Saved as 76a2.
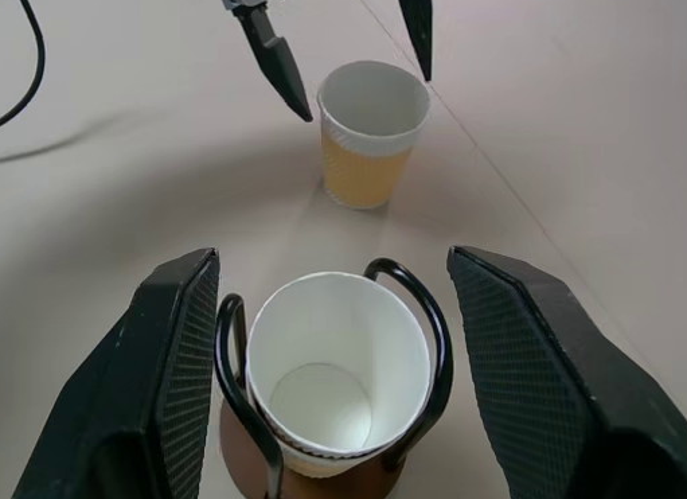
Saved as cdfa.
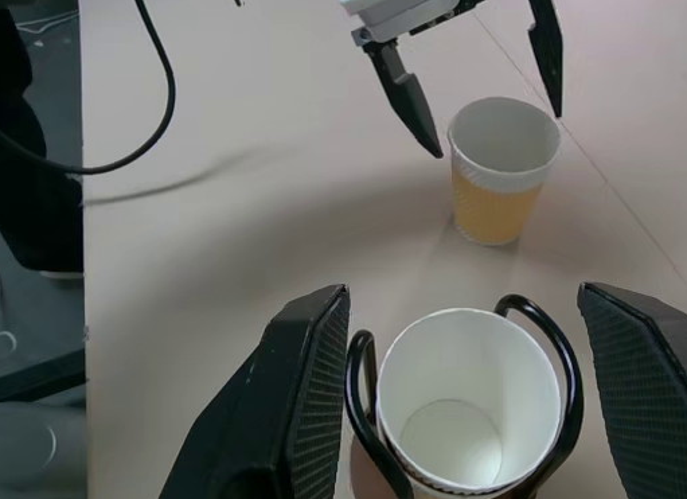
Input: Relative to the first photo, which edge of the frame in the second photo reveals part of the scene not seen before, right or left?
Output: left
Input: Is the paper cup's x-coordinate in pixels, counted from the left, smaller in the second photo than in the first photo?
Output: no
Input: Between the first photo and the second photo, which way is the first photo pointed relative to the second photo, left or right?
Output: right
